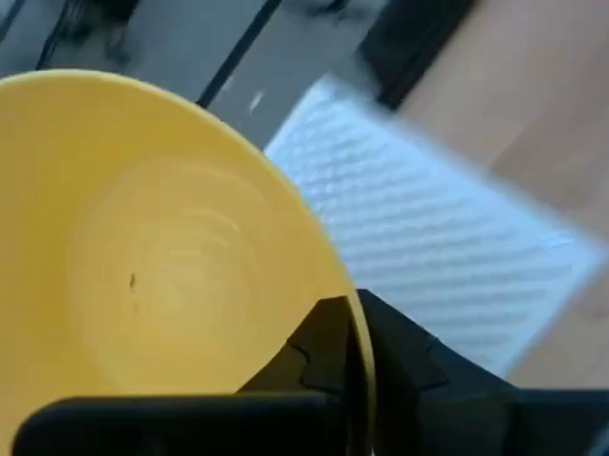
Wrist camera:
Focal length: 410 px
[INFO] the spot at pixel (131, 376) z-depth: 5.9 inches.
[INFO] farther target (the spot at pixel (116, 123), the spot at pixel (235, 119)): The spot at pixel (235, 119).
[INFO] distance camera to the spot at pixel (75, 129): 4.7 inches.
[INFO] straight-line distance the spot at pixel (235, 119) to the spot at pixel (151, 376): 62.5 inches.
